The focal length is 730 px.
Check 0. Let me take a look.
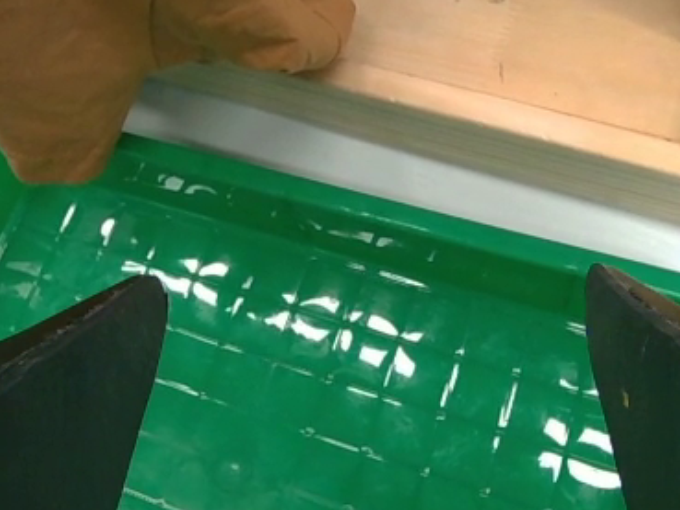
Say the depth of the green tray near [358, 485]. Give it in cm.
roughly 32.8 cm
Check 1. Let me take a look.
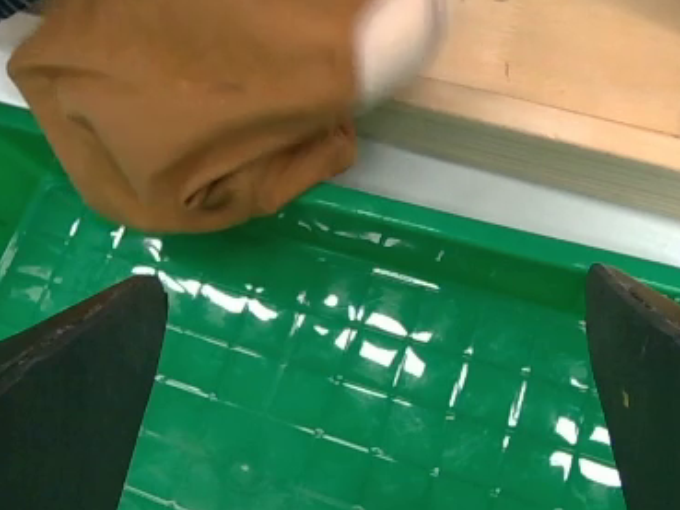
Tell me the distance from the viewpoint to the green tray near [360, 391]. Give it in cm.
roughly 34.0 cm
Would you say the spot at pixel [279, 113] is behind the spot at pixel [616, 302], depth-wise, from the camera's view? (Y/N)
Y
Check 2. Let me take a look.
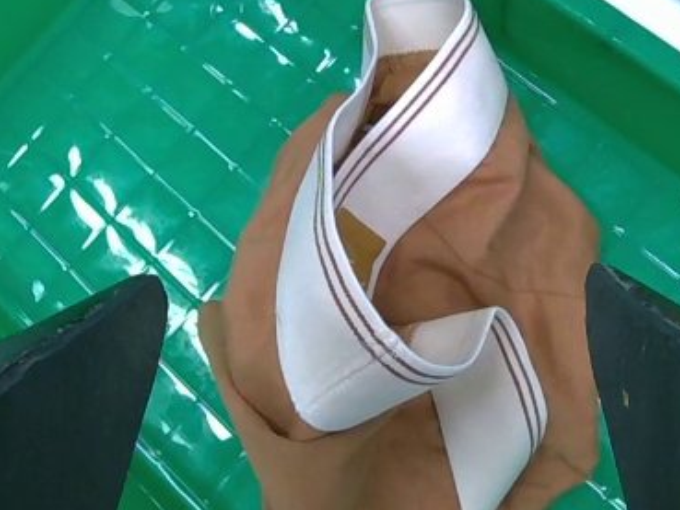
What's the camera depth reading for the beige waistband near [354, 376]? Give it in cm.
roughly 18.8 cm
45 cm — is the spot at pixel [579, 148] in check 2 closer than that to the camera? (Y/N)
Y
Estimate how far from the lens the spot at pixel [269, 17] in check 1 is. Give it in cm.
roughly 29.2 cm
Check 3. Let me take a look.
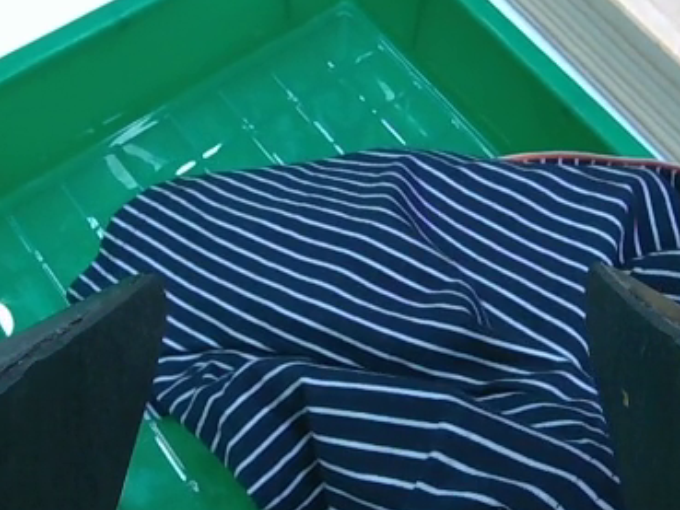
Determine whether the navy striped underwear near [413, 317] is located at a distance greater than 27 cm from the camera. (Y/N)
N
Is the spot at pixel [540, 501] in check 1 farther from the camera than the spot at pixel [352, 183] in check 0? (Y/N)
N
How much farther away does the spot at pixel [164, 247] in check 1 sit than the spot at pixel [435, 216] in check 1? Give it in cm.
roughly 9.0 cm
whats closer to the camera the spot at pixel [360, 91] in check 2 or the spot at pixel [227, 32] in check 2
the spot at pixel [360, 91] in check 2
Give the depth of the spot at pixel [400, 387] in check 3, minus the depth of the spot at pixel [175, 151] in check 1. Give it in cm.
-11.3 cm
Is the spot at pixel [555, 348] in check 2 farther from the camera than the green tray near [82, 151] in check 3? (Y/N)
N
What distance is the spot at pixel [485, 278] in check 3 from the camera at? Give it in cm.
roughly 21.9 cm
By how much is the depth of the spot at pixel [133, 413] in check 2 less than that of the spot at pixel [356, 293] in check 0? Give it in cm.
21.7 cm
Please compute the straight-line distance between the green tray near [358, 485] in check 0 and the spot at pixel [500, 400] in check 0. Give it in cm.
roughly 7.2 cm
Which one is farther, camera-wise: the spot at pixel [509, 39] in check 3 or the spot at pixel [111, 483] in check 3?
the spot at pixel [509, 39] in check 3
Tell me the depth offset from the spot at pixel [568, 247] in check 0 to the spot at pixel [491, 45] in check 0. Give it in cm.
roughly 9.7 cm
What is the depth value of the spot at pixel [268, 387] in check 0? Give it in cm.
roughly 35.0 cm
